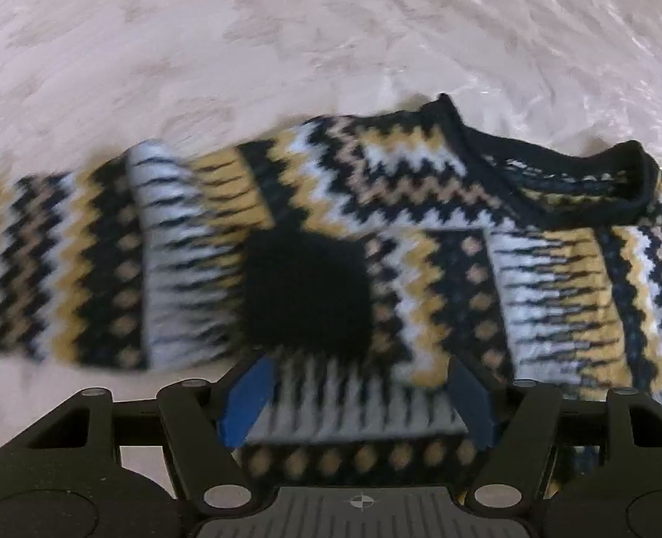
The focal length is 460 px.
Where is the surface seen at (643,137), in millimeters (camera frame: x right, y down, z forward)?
(280, -118, 329)

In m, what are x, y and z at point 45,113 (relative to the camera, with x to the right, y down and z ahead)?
(-0.220, -0.116, 0.285)

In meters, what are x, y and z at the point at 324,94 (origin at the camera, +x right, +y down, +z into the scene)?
(-0.006, -0.125, 0.313)

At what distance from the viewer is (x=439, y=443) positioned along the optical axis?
0.209 metres

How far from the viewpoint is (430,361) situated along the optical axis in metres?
0.229

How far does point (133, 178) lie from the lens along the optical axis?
0.787ft

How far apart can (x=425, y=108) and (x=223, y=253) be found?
0.175 meters

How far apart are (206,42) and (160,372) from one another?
26.4cm

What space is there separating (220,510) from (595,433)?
7.3cm

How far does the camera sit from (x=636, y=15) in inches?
18.31

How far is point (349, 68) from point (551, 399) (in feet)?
1.003

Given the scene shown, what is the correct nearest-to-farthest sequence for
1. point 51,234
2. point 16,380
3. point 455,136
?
point 16,380
point 51,234
point 455,136

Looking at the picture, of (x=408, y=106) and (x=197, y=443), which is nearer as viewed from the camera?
(x=197, y=443)

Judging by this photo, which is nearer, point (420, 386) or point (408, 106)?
point (420, 386)

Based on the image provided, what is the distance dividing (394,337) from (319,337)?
3.9 centimetres

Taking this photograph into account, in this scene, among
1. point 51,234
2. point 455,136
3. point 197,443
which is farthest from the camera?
point 455,136

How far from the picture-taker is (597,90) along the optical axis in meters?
0.354

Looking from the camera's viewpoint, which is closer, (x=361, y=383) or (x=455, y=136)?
(x=361, y=383)

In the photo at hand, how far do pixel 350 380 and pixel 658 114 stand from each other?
15.68 inches

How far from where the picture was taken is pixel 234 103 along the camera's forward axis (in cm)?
30.1

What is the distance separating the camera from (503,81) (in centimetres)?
34.4

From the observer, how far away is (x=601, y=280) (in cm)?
26.1

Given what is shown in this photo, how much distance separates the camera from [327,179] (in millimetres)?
277
